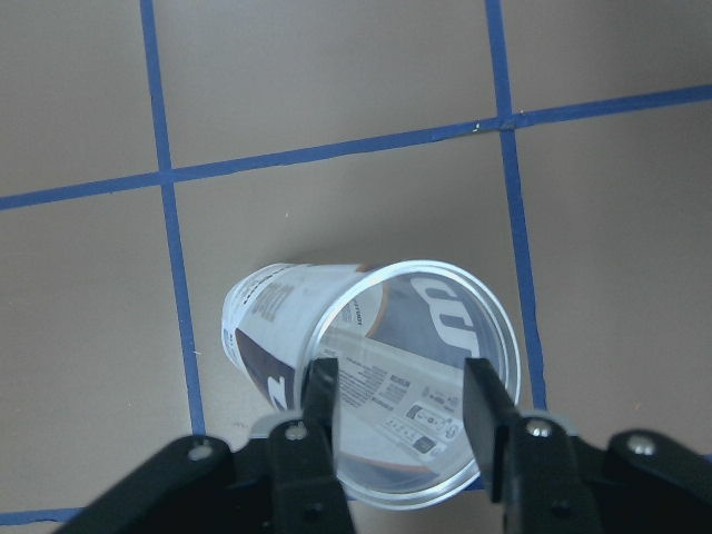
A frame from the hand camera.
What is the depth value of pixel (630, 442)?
About 0.105 m.
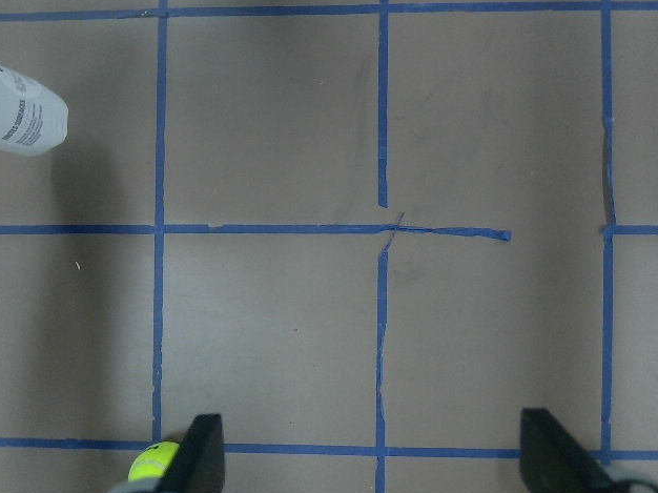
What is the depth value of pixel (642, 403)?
About 0.513 m.
